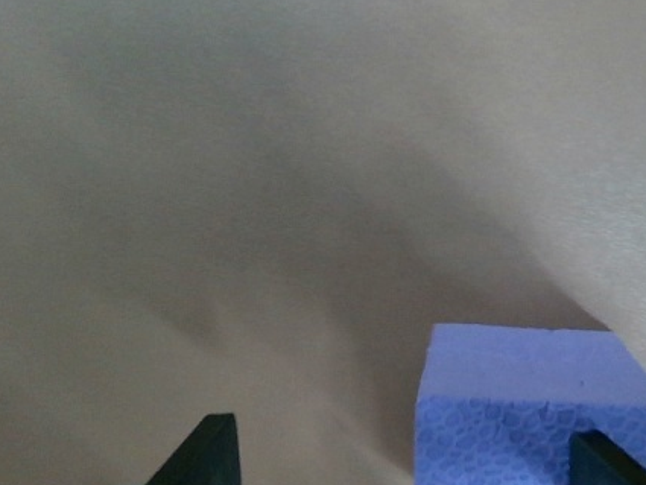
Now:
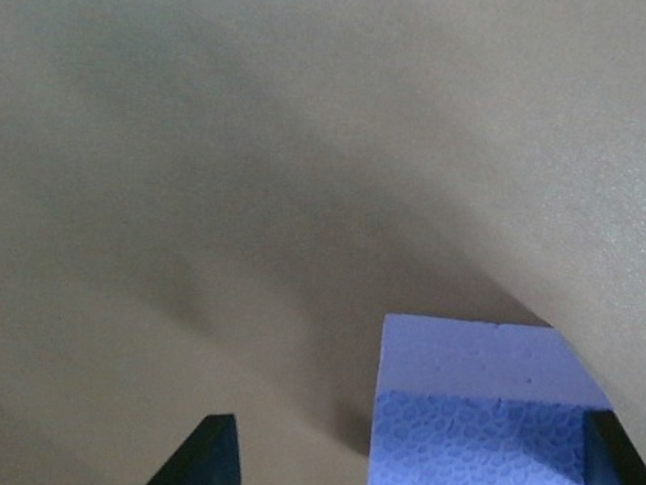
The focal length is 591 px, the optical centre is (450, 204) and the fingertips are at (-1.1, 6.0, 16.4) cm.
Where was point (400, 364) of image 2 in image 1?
[444, 370]
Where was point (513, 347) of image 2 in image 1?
[566, 351]
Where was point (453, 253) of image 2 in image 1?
[498, 257]
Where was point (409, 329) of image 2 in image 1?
[457, 337]
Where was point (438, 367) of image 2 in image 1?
[484, 372]
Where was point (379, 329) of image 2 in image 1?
[425, 336]
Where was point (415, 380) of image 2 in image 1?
[458, 385]
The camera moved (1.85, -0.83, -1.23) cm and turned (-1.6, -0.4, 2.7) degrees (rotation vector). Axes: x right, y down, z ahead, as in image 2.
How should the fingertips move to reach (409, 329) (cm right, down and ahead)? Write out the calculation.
Same point in image 1: (457, 337)
Lens distortion: small
With the camera's turn undone = (457, 337) rotated by (1.6, 0.4, -2.7) degrees = (467, 319)
Parallax in x = 467 - 409 = 58 px
Pixels from centre = 467 - 450 = 17 px
Depth = (focal length * move right - pixels from centre * move ahead) / parallax = (591 * 1.85 - 17 * (-1.23)) / 58 = (1093.35 - (-20.91)) / 58 = 1114.26 / 58 = 19.2 cm
Right of the camera = (x - centre x) * depth / focal length = (409 - 450) * 19.2 / 591 = -1.3 cm
Down from the camera = (y - centre y) * depth / focal length = (329 - 204) * 19.2 / 591 = 4.1 cm
Offset = (right, down, depth) - fingertips = (-1.3, 4.1, 19.2) - (-1.1, 6.0, 16.4) = (-0.2, -1.9, 2.8) cm
Is that point where the fingertips would close? no
